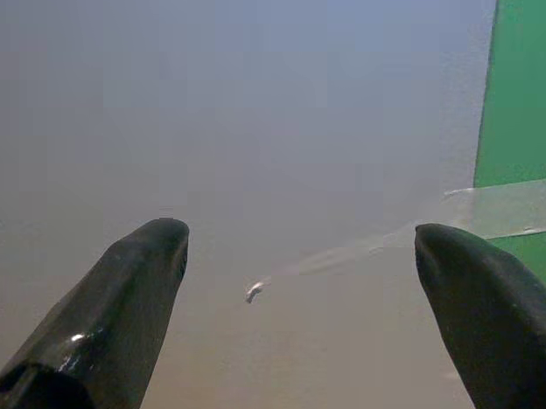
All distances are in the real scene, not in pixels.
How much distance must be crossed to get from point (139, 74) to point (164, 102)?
2.2 cm

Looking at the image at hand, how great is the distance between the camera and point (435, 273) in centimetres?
8.9

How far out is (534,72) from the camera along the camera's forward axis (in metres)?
0.23

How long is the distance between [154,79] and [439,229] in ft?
0.67

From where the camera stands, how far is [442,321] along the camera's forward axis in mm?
87

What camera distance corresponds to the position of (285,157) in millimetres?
253

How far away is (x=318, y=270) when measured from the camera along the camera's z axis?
0.955ft

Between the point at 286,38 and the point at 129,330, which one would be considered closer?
the point at 129,330

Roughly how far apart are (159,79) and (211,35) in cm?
4.4

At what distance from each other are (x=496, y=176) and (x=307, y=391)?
0.852ft

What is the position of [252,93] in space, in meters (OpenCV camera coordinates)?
(-0.014, -0.073, 0.235)

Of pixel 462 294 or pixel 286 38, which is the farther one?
pixel 286 38

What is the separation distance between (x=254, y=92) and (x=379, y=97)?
0.08 m

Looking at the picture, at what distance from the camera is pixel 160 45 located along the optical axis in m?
0.22

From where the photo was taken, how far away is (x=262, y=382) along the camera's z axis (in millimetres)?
345

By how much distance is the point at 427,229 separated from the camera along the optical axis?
0.10 metres

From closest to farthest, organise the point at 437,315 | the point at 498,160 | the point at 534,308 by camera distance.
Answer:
the point at 534,308 → the point at 437,315 → the point at 498,160

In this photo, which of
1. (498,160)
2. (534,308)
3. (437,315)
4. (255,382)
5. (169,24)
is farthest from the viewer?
(255,382)

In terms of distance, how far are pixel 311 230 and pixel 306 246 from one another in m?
0.01

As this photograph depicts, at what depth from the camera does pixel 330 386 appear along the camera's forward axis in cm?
34.9

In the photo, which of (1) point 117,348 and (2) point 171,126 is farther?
(2) point 171,126

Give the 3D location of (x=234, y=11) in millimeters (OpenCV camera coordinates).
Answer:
(-23, -117, 216)

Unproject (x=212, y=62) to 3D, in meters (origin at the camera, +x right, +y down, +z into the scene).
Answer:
(-0.039, -0.091, 0.227)
